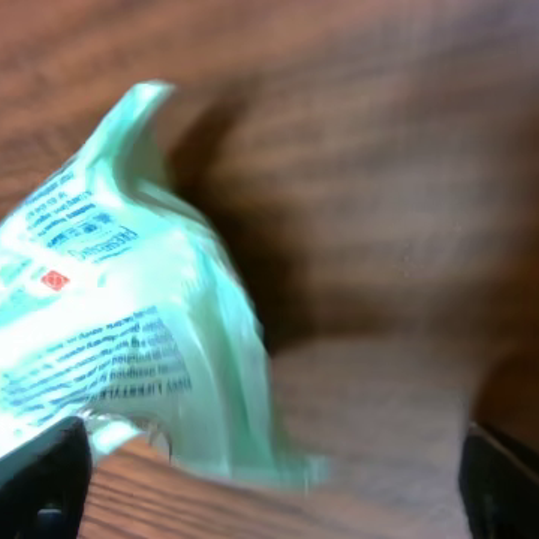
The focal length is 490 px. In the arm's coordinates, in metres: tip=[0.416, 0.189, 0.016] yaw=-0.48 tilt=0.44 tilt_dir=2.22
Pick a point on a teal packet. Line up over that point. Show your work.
Teal packet: at (89, 322)
Spot straight below the gripper: (311, 392)
Offset right in the picture: about -0.044 m
Offset up in the picture: about 0.019 m
Picture right, in the arm's axes = (cos(yaw), sin(yaw)) = (cos(-0.48), sin(-0.48)) = (0.887, -0.462)
Picture up, in the arm's axes = (-sin(yaw), cos(yaw)) = (0.462, 0.887)
Move = offset right * picture right + offset up * picture up = -0.044 * (0.887, -0.462) + 0.019 * (0.462, 0.887) = (-0.030, 0.037) m
New position = tip + move = (0.416, 0.189) + (-0.030, 0.037) = (0.386, 0.226) m
Distance to move = sqrt((-0.030)^2 + 0.037^2) = 0.048 m
Lined up before moving (within 0.02 m)? 0.048 >= 0.02, so no
